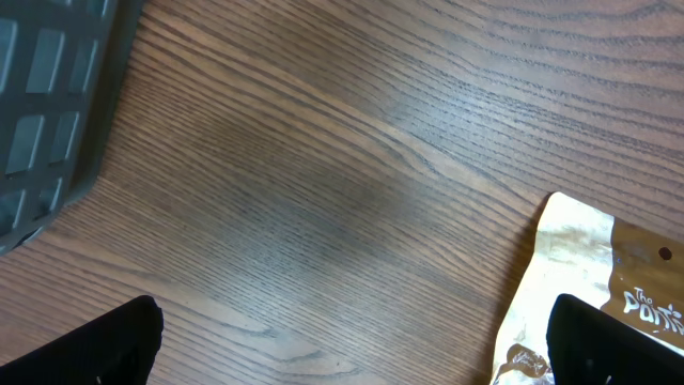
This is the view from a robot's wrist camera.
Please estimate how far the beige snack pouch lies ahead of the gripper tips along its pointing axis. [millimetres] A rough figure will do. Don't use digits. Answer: one hundred ten millimetres
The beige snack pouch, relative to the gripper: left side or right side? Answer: right
